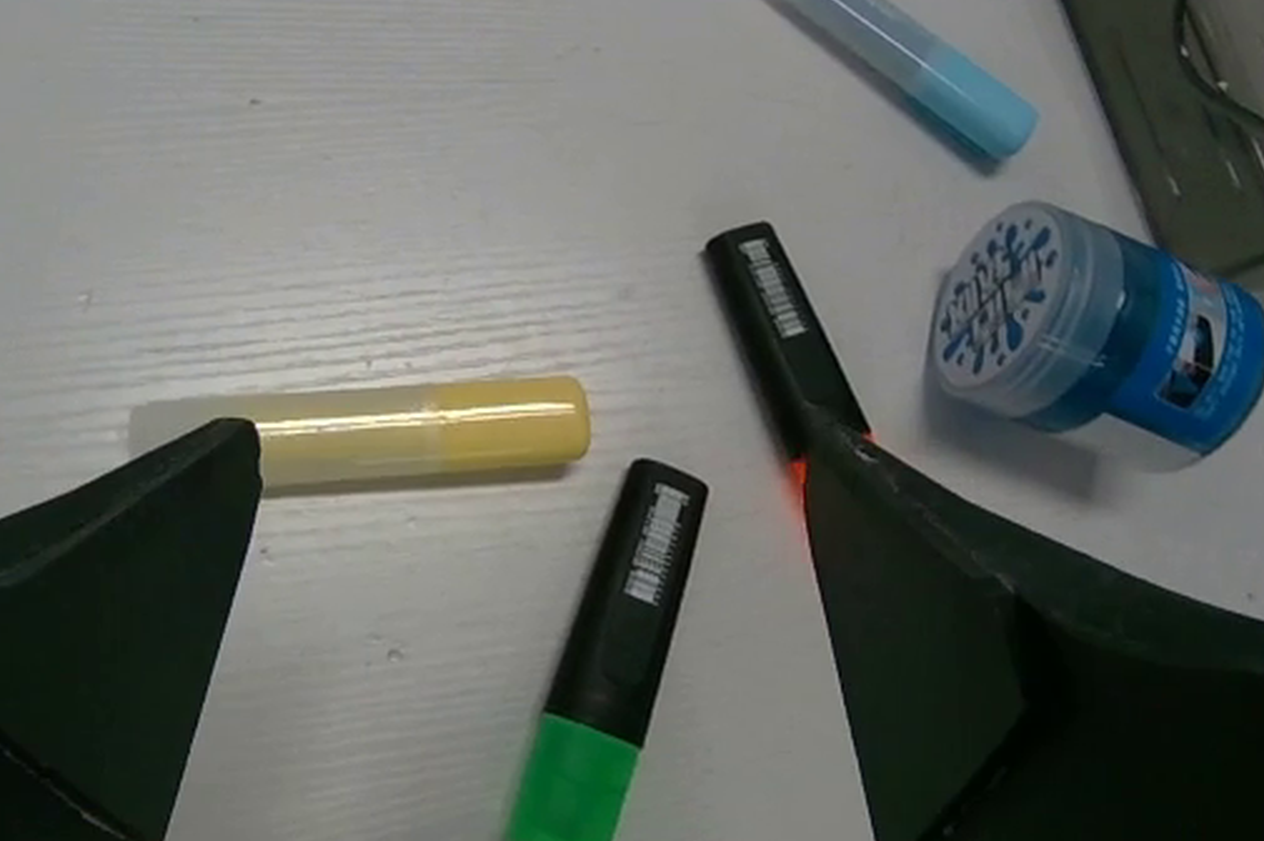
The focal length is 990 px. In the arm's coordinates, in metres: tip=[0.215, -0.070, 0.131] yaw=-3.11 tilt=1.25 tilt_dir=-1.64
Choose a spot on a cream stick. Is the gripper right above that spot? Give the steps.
Cream stick: pixel (394, 431)
Going straight down, the gripper lands at: (413, 546)
Offset right in the image ~ -0.008 m
Offset up in the image ~ 0.026 m
Image right, in the arm's axes = (cos(yaw), sin(yaw)) = (cos(-3.11), sin(-3.11)) = (-1.000, -0.032)
Image up, in the arm's axes = (-sin(yaw), cos(yaw)) = (0.032, -1.000)
Move = offset right * image right + offset up * image up = -0.008 * (-1.000, -0.032) + 0.026 * (0.032, -1.000) = (0.009, -0.026) m
Goal = tip + move = (0.215, -0.070) + (0.009, -0.026) = (0.224, -0.096) m
Length of the move = sqrt(0.009**2 + (-0.026)**2) = 0.028 m
Lined up (within 0.02 m)? 0.028 >= 0.02, so no
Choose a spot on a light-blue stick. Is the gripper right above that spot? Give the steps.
Light-blue stick: pixel (889, 43)
Going straight down, the gripper lands at: (413, 546)
Offset right in the image ~ 0.153 m
Offset up in the image ~ 0.174 m
Image right, in the arm's axes = (cos(yaw), sin(yaw)) = (cos(-3.11), sin(-3.11)) = (-1.000, -0.032)
Image up, in the arm's axes = (-sin(yaw), cos(yaw)) = (0.032, -1.000)
Move = offset right * image right + offset up * image up = 0.153 * (-1.000, -0.032) + 0.174 * (0.032, -1.000) = (-0.147, -0.179) m
Goal = tip + move = (0.215, -0.070) + (-0.147, -0.179) = (0.068, -0.249) m
Length of the move = sqrt((-0.147)**2 + (-0.179)**2) = 0.232 m
Lined up (within 0.02 m)? 0.232 >= 0.02, so no
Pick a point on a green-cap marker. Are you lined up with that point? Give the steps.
Green-cap marker: pixel (614, 659)
Going straight down, the gripper lands at: (413, 546)
Offset right in the image ~ 0.051 m
Offset up in the image ~ -0.029 m
Image right, in the arm's axes = (cos(yaw), sin(yaw)) = (cos(-3.11), sin(-3.11)) = (-1.000, -0.032)
Image up, in the arm's axes = (-sin(yaw), cos(yaw)) = (0.032, -1.000)
Move = offset right * image right + offset up * image up = 0.051 * (-1.000, -0.032) + (-0.029) * (0.032, -1.000) = (-0.052, 0.027) m
Goal = tip + move = (0.215, -0.070) + (-0.052, 0.027) = (0.163, -0.043) m
Length of the move = sqrt((-0.052)**2 + 0.027**2) = 0.059 m
Lined up (within 0.02 m)? 0.059 >= 0.02, so no
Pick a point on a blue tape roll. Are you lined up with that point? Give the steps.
Blue tape roll: pixel (1092, 334)
Going straight down, the gripper lands at: (413, 546)
Offset right in the image ~ 0.175 m
Offset up in the image ~ 0.056 m
Image right, in the arm's axes = (cos(yaw), sin(yaw)) = (cos(-3.11), sin(-3.11)) = (-1.000, -0.032)
Image up, in the arm's axes = (-sin(yaw), cos(yaw)) = (0.032, -1.000)
Move = offset right * image right + offset up * image up = 0.175 * (-1.000, -0.032) + 0.056 * (0.032, -1.000) = (-0.173, -0.062) m
Goal = tip + move = (0.215, -0.070) + (-0.173, -0.062) = (0.042, -0.132) m
Length of the move = sqrt((-0.173)**2 + (-0.062)**2) = 0.184 m
Lined up (within 0.02 m)? 0.184 >= 0.02, so no
